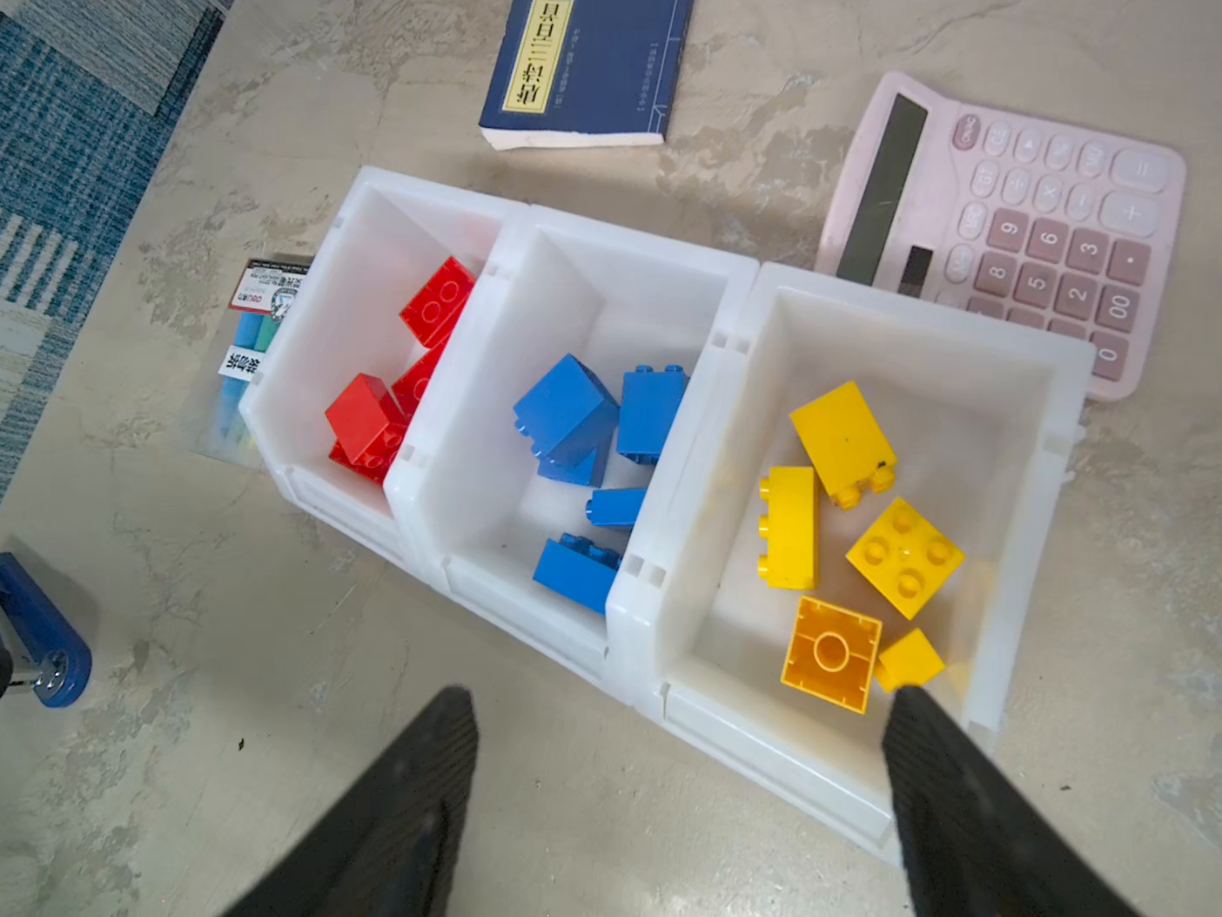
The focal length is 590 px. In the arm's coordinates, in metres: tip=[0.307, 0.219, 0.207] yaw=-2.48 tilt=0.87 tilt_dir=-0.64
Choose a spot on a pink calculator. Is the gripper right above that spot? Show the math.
Pink calculator: at (1023, 232)
Where the gripper would land: (792, 671)
Gap right in the image ≈ 0.117 m
Gap up in the image ≈ 0.171 m
Image right, in the arm's axes = (cos(yaw), sin(yaw)) = (cos(-2.48), sin(-2.48)) = (-0.789, -0.614)
Image up, in the arm's axes = (-sin(yaw), cos(yaw)) = (0.614, -0.789)
Move = gap right · image right + gap up · image up = 0.117 · (-0.789, -0.614) + 0.171 · (0.614, -0.789) = (0.013, -0.207) m
Target = tip + move = (0.307, 0.219) + (0.013, -0.207) = (0.320, 0.012) m
Distance to move = √(0.013² + (-0.207)²) = 0.207 m
Lined up (within 0.02 m)? 0.207 ≥ 0.02, so no
